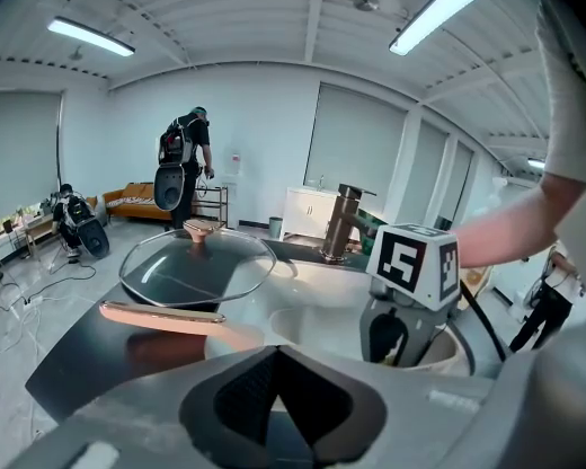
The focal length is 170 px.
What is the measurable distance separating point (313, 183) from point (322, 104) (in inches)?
48.72

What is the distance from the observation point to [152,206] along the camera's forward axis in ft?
6.695

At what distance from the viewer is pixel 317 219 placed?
2384 mm

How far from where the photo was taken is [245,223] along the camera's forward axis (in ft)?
9.273

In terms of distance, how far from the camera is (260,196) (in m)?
2.693

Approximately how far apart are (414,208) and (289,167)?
2.298m

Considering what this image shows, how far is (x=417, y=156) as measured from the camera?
2.515 m

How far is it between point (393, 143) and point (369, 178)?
743mm

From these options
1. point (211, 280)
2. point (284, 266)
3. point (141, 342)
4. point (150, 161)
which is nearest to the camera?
point (141, 342)

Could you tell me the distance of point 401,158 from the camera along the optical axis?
2565 mm

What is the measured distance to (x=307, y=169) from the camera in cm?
267.2

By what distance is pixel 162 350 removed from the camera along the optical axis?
0.408 feet

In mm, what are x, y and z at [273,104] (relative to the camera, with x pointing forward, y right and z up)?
(2230, -238, 1923)

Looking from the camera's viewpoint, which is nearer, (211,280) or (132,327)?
(132,327)

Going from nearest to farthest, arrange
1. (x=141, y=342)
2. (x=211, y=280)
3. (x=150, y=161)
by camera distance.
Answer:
(x=141, y=342) < (x=211, y=280) < (x=150, y=161)

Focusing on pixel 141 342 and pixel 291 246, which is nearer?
pixel 141 342

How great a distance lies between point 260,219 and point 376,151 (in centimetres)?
221.3

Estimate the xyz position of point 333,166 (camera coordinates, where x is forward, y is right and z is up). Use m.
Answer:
(2.671, 0.642, 1.089)

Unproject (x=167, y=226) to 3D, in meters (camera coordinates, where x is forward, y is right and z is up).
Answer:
(2.188, -1.891, 0.181)

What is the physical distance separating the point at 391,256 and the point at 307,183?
2.711 metres

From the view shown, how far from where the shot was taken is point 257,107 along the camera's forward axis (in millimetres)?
2226

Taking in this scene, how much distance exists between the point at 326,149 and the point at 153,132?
9.371 ft

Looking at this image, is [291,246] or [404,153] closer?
[291,246]
